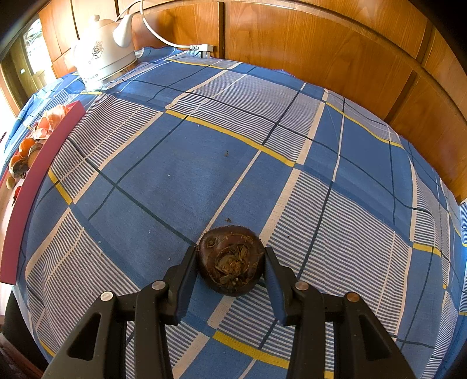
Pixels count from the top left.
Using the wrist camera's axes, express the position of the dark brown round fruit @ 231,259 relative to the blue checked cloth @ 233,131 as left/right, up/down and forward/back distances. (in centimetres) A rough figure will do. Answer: Left: 0cm, down: 11cm, back: 8cm
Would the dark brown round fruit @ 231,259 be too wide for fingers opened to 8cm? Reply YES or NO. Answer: NO
